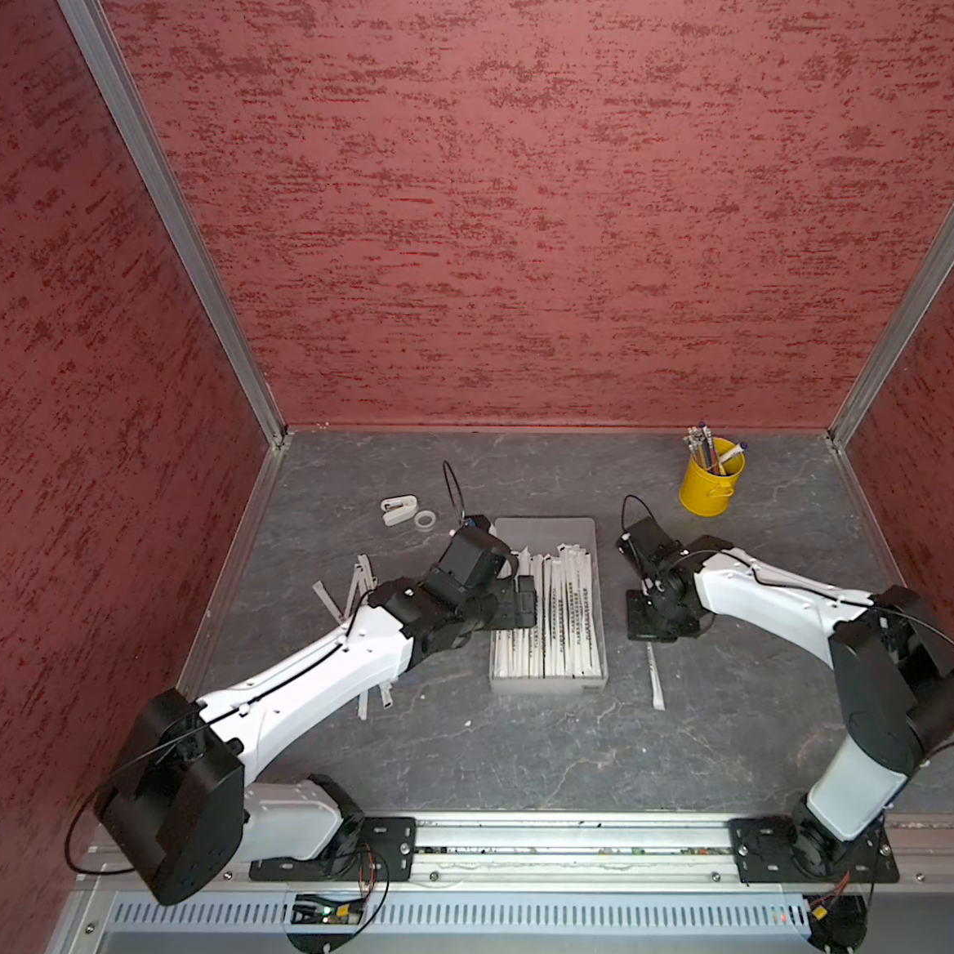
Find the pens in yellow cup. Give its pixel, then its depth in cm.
(697, 439), 97.7 cm
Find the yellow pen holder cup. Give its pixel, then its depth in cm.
(703, 492), 105.1 cm
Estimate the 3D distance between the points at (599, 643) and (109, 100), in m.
1.001
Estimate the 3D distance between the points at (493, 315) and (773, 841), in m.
0.898
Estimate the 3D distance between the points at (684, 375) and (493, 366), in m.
0.374
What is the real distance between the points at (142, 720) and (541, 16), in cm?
84.5
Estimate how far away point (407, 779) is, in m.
0.813
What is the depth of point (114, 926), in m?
0.708
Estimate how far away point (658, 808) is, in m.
0.791
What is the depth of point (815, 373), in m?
1.168
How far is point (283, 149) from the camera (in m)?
0.842
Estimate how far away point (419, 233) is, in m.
0.938
